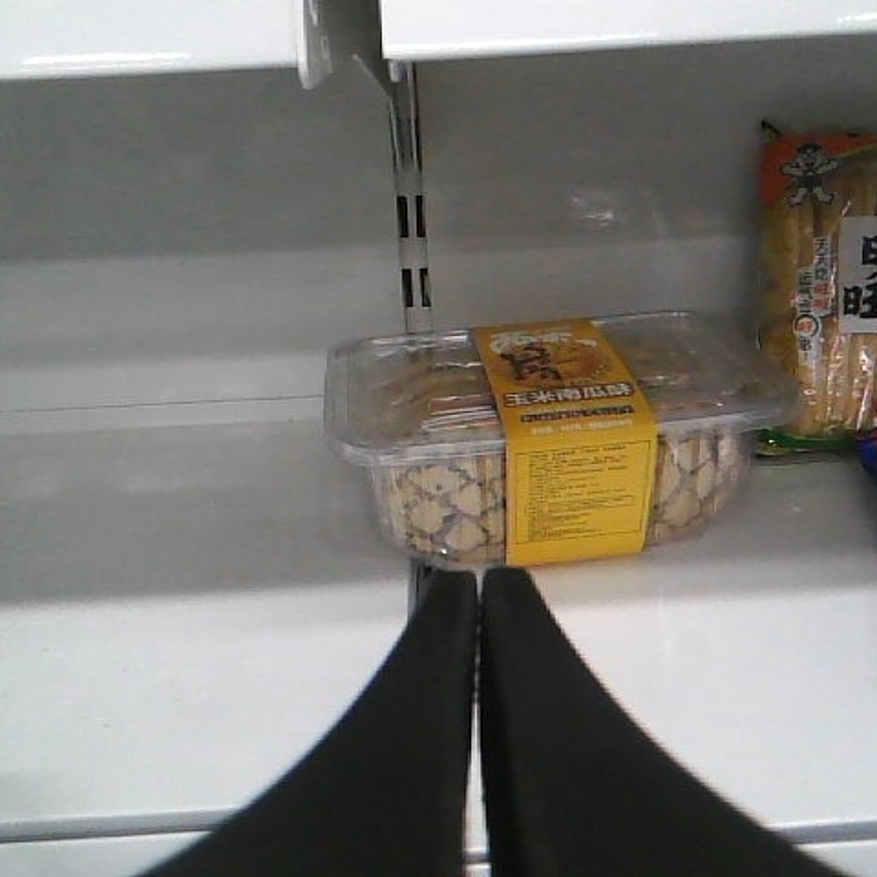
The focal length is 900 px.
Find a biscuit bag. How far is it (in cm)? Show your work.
Pixel: (855, 205)
Endpoints: (868, 134), (868, 428)
Apparent size = 428 - 134 = 294 px
True size ≈ 17.9 cm
Distance = focal length * true size / apparent size = 900 * 17.9 / 294 = 54.8 cm
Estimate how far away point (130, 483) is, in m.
0.59
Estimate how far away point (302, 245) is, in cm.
60.9
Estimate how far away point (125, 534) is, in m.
0.53
